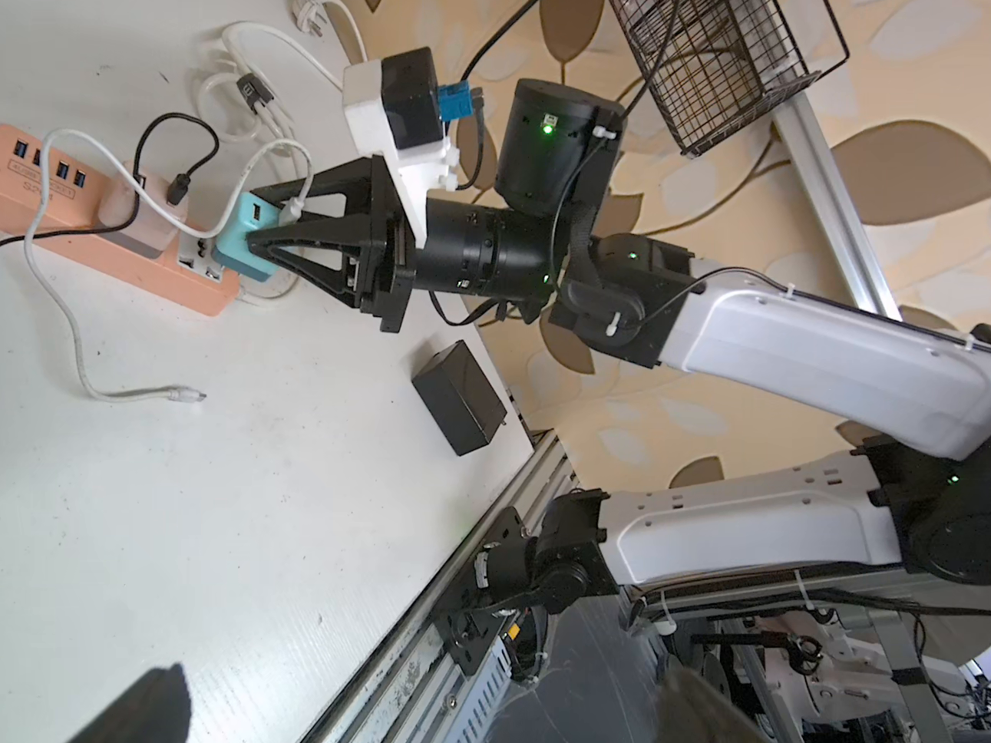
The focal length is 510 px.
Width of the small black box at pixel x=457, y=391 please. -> My estimate is 0.074 m.
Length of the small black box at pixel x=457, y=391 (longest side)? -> It comes to about 0.106 m.
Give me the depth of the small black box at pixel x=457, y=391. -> Maybe 0.548 m.
